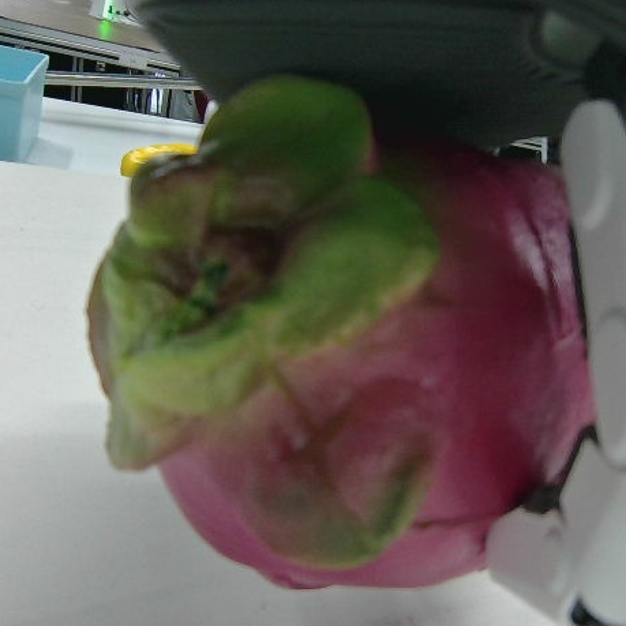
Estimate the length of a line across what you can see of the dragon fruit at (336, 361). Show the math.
Physical span: about 7.1 cm
Opposite edges: (256, 569), (423, 141)
Span in pixels = sqrt((423 - 256)^2 + (569 - 141)^2) = 459 px
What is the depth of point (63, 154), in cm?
78.6
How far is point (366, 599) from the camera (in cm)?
19.1
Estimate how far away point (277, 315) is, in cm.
8.3
